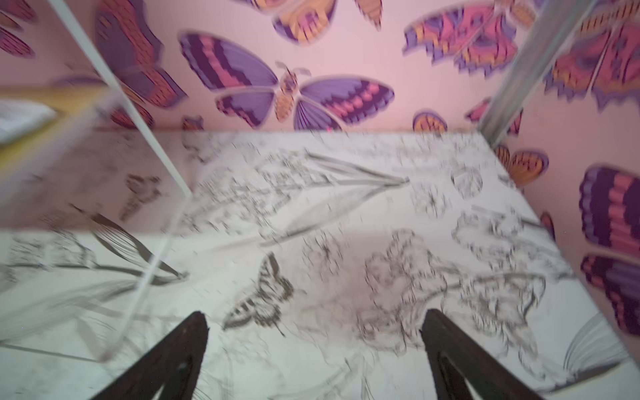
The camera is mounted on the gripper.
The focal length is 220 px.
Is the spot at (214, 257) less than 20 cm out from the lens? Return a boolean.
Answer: false
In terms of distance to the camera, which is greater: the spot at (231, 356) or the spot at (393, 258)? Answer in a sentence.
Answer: Seen from the camera, of the spot at (231, 356) and the spot at (393, 258) the further one is the spot at (393, 258).
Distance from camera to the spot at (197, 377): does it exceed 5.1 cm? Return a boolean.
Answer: true
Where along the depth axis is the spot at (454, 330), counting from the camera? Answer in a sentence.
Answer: The distance between the camera and the spot at (454, 330) comes out to 7.9 cm.
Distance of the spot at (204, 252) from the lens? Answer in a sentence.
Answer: From the look of it, the spot at (204, 252) is 29.1 cm from the camera.
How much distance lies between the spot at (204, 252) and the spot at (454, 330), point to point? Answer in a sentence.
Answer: The segment joining the spot at (204, 252) and the spot at (454, 330) has a length of 28.7 cm.
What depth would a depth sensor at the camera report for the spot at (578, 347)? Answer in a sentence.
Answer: In camera coordinates, the spot at (578, 347) has a depth of 22.1 cm.
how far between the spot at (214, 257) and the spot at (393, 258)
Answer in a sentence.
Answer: The distance separating the spot at (214, 257) and the spot at (393, 258) is roughly 22.6 cm.
